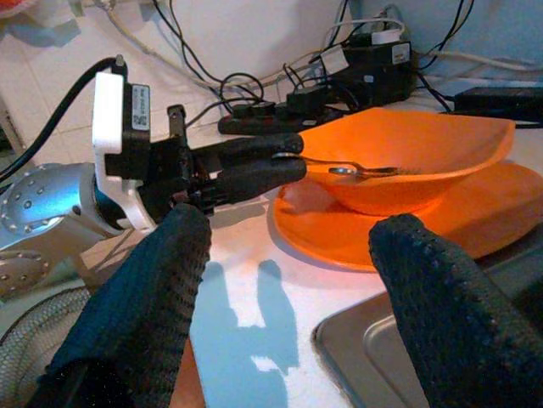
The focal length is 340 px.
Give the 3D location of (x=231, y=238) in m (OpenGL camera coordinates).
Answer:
(-0.038, -0.037, -0.318)

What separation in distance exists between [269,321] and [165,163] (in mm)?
123

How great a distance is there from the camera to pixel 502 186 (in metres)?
0.288

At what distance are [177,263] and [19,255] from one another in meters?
0.200

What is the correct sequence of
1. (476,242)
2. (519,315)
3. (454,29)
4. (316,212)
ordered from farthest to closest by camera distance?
(454,29), (316,212), (476,242), (519,315)

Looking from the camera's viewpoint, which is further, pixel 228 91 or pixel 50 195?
pixel 228 91

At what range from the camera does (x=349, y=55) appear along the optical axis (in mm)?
660

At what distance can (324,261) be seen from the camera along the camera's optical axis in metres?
0.244

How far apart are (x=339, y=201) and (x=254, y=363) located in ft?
0.504

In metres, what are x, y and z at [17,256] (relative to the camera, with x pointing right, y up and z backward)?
(-0.164, -0.037, -0.216)

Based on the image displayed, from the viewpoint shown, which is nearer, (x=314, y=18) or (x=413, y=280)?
(x=413, y=280)

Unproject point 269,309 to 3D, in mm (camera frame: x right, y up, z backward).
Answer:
(-2, -76, -230)

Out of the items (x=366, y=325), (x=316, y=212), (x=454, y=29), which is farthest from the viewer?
(x=454, y=29)

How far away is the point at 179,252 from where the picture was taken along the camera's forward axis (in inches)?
3.11

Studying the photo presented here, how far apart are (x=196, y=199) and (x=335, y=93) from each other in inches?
18.48

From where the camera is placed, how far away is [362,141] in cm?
37.2

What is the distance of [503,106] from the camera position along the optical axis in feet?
1.543

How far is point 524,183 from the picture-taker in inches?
11.06

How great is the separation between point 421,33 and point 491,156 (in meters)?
0.506

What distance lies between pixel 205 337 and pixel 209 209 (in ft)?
0.281

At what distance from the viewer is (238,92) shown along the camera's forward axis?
765 mm

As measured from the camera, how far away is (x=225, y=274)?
0.274 m

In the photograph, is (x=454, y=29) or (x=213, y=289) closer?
(x=213, y=289)
